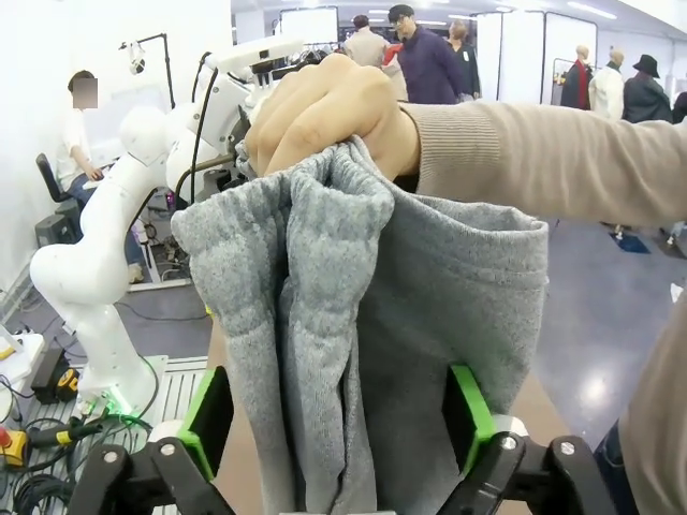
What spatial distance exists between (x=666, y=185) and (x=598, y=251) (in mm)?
2951

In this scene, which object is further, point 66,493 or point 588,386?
point 588,386

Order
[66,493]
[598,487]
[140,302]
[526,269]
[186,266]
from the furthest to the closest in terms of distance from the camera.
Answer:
[186,266] → [140,302] → [66,493] → [526,269] → [598,487]

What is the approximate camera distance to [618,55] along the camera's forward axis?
2.659 metres

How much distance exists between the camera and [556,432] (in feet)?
1.722

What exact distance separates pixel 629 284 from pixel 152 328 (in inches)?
127.26

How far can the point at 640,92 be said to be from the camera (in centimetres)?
231.9

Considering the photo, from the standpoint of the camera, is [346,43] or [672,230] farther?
[346,43]

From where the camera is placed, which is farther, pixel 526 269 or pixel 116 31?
pixel 116 31

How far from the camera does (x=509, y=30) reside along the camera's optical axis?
4.698 meters

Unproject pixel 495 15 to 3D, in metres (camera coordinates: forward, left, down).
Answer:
(4.854, -2.350, -3.962)

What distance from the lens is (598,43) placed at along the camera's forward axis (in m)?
4.137

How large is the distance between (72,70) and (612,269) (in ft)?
16.963

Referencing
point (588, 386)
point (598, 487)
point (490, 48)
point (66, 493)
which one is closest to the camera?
point (598, 487)

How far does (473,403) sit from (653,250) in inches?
145.78

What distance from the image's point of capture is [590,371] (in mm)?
1699

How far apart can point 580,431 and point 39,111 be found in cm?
451.8

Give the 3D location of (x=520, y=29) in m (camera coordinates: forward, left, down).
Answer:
(4.524, -2.559, -3.502)

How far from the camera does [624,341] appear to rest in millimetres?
1833

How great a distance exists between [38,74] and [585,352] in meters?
4.665

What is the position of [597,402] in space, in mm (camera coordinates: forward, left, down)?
(1528, -1220, 646)

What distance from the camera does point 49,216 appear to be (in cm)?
280.2

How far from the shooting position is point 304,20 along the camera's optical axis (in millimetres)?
5253
